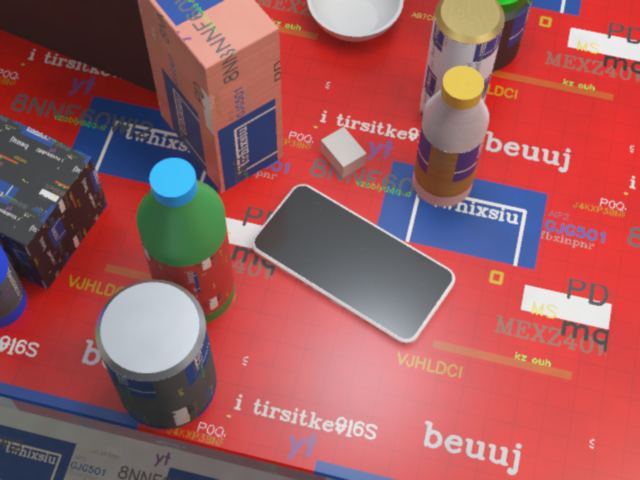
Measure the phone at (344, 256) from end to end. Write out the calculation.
Physical size ≈ 15.4 cm
Endpoints: (273, 212), (434, 312)
Size in the image = √((434 − 273)² + (312 − 212)²) = 190 px
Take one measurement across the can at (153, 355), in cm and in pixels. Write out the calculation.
Physical size ≈ 7.0 cm
Endpoints: (105, 365), (209, 344)
Size in the image = √((209 − 105)² + (365 − 344)²) = 106 px
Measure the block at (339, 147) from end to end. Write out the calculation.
Physical size ≈ 3.6 cm
Endpoints: (329, 135), (356, 168)
Size in the image = √((356 − 329)² + (168 − 135)²) = 43 px
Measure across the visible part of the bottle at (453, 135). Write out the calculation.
Physical size ≈ 4.8 cm
Endpoints: (421, 130), (483, 141)
Size in the image = √((483 − 421)² + (141 − 130)²) = 63 px
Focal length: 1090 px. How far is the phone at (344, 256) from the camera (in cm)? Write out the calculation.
Distance = focal length × physical size ÷ size in the image = 1090 × 15.4 ÷ 190 = 88.3 cm
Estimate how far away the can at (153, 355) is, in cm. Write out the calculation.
Distance = focal length × physical size ÷ size in the image = 1090 × 7.0 ÷ 106 = 72.0 cm
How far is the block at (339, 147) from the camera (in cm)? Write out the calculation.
Distance = focal length × physical size ÷ size in the image = 1090 × 3.6 ÷ 43 = 91.3 cm
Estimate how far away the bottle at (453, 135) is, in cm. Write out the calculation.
Distance = focal length × physical size ÷ size in the image = 1090 × 4.8 ÷ 63 = 83.0 cm
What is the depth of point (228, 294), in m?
0.840
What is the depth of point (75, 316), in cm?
85.2
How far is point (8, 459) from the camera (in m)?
1.437
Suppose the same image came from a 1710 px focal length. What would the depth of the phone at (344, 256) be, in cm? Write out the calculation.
Distance = focal length × physical size ÷ size in the image = 1710 × 15.4 ÷ 190 = 138.6 cm
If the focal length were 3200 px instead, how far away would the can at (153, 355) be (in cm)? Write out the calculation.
Distance = focal length × physical size ÷ size in the image = 3200 × 7.0 ÷ 106 = 211.3 cm
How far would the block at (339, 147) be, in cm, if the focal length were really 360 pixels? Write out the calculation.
Distance = focal length × physical size ÷ size in the image = 360 × 3.6 ÷ 43 = 30.1 cm
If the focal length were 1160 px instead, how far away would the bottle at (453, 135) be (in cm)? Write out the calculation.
Distance = focal length × physical size ÷ size in the image = 1160 × 4.8 ÷ 63 = 88.4 cm
